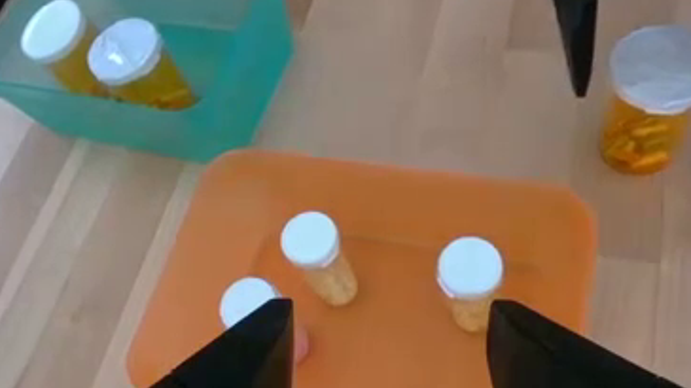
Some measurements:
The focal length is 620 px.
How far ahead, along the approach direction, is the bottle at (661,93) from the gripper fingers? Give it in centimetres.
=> The fingertips would draw level with the bottle at (661,93) after a forward move of 18.3 cm.
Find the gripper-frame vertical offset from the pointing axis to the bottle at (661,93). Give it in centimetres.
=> In the gripper's frame, the bottle at (661,93) sits relative to its pointing line, up or down, at 2.0 cm up.
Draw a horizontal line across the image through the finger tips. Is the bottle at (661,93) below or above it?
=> The bottle at (661,93) appears above the finger tips in the image.
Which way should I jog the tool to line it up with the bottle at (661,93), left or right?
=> With the gripper as reference, the bottle at (661,93) sits to the right.
